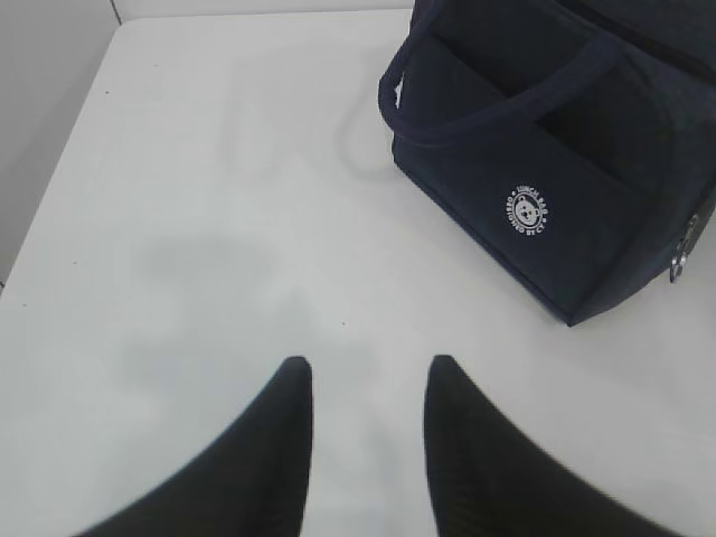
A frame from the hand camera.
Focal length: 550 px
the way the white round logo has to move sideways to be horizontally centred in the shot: left.
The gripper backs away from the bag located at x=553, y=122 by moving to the left.
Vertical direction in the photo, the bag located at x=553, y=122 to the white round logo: down.
